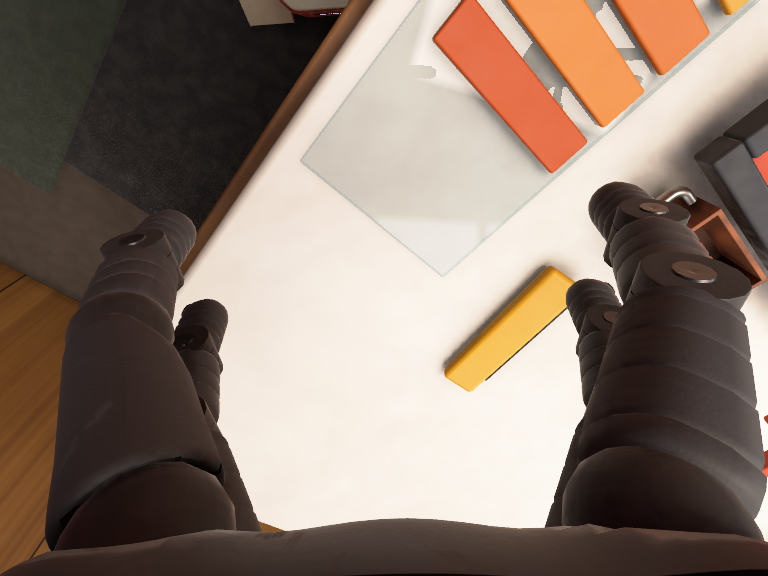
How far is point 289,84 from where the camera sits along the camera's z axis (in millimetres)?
1011

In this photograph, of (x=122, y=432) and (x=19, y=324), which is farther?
(x=19, y=324)

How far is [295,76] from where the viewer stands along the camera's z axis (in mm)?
1001

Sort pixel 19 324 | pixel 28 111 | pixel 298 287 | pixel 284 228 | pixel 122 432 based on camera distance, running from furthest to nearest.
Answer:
pixel 19 324 > pixel 28 111 > pixel 298 287 > pixel 284 228 > pixel 122 432

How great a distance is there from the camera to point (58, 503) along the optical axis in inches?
1.69

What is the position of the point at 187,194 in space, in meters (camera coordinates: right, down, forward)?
(-0.623, -0.296, 1.181)

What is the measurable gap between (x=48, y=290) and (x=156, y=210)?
59.0 cm

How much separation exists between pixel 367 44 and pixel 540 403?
0.567 meters

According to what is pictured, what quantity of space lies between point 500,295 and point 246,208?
335 millimetres

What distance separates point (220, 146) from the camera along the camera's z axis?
43.32 inches

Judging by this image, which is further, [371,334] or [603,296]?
[371,334]

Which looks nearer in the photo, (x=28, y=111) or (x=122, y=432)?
(x=122, y=432)

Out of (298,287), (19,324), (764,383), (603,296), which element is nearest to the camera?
(603,296)

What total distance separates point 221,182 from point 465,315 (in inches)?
38.06

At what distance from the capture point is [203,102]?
1.035 metres

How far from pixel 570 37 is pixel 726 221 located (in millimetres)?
228

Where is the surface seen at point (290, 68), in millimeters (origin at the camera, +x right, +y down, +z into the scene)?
(-248, -583, 990)

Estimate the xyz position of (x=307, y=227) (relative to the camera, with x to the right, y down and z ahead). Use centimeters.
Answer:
(-9.0, -7.1, 44.0)

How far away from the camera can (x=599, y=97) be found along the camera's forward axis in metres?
0.351

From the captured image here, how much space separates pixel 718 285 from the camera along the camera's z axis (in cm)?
6.8

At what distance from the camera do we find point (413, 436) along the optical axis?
66.4 cm

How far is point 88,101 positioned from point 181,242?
1291 mm

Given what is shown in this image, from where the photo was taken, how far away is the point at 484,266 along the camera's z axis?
0.470 m
